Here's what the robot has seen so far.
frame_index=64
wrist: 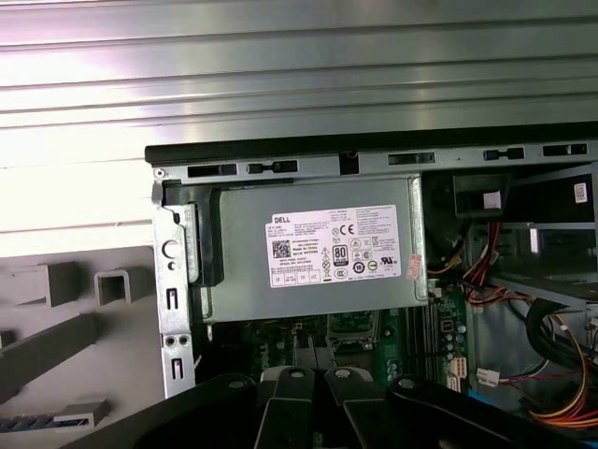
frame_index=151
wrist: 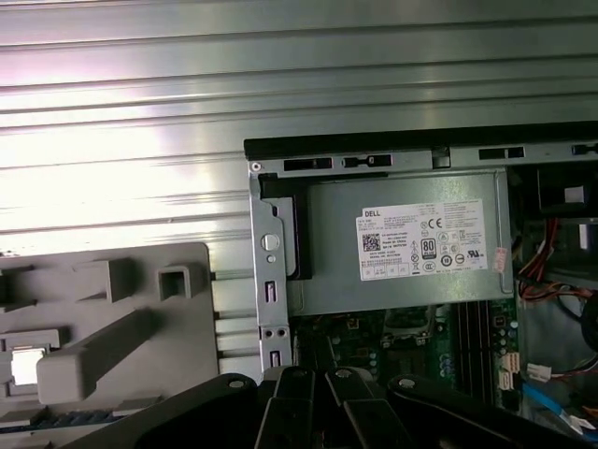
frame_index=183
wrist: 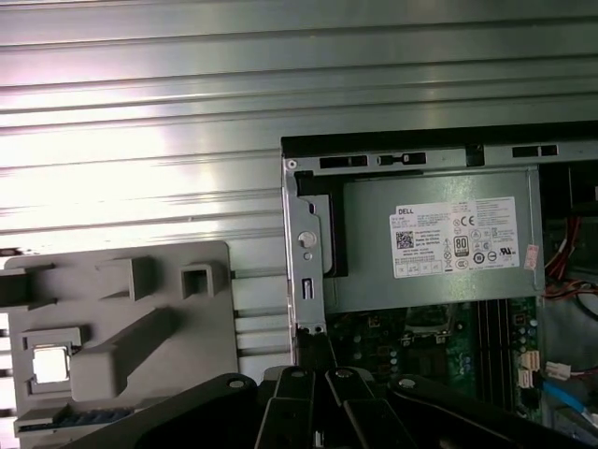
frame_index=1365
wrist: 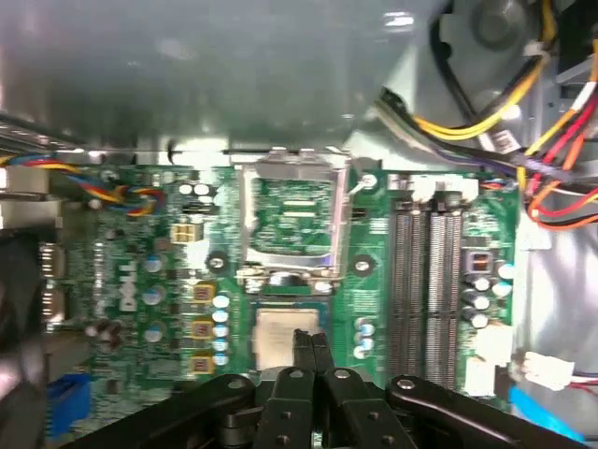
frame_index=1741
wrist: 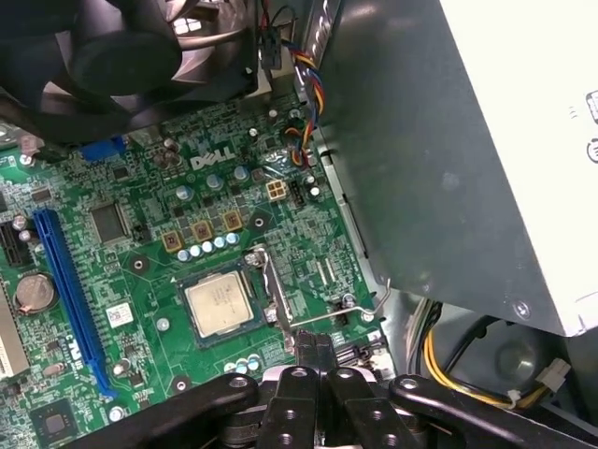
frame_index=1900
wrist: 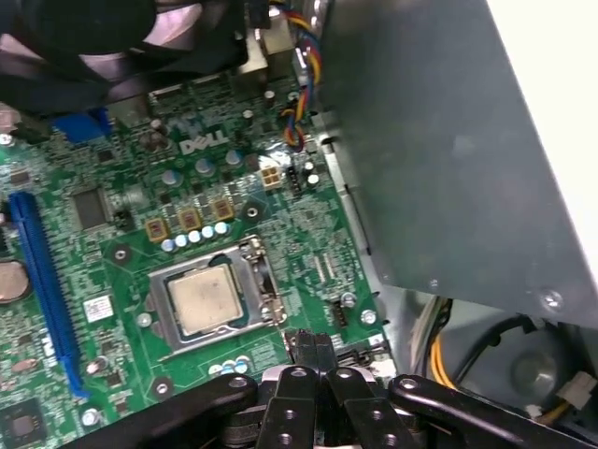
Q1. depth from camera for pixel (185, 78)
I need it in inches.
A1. Approximately 6.4 inches.

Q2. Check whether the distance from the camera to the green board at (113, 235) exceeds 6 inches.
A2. yes

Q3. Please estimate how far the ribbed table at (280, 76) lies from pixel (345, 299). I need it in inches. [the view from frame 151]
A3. It comes to 9.9 inches.

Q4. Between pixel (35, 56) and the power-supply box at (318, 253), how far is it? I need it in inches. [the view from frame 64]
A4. Looks like 14.1 inches.

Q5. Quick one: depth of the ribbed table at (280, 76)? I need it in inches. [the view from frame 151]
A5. About 14.6 inches.

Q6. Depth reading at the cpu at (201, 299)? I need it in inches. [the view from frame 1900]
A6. Depth: 7.7 inches.

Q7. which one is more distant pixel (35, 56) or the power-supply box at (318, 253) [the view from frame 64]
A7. Pixel (35, 56) is further away.

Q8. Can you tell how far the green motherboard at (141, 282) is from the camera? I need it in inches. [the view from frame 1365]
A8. The green motherboard at (141, 282) sits about 7.6 inches away.

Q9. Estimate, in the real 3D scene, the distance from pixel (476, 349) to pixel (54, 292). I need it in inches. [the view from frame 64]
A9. That's roughly 16.1 inches.

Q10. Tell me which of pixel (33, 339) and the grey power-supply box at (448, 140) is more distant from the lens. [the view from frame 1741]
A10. Pixel (33, 339), by depth.

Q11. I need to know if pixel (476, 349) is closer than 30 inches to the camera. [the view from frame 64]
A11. yes

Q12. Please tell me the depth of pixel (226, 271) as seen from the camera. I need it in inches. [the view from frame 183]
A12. Somewhere near 14.5 inches.

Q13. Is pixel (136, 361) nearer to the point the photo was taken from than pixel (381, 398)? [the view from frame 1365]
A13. no

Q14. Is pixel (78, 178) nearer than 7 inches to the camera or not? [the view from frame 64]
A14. no

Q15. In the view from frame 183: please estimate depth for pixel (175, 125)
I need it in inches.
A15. 14.5 inches.

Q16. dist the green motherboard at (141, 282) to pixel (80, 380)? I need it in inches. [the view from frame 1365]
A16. About 2.4 inches.

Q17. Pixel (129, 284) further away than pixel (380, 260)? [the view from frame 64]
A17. yes

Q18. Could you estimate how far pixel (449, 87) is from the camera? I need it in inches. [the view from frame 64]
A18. Depth: 14.8 inches.

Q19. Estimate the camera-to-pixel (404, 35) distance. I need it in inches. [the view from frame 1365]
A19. 2.6 inches.

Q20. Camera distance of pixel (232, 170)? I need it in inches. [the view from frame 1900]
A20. Depth: 8.2 inches.

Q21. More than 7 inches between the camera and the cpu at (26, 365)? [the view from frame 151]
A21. yes

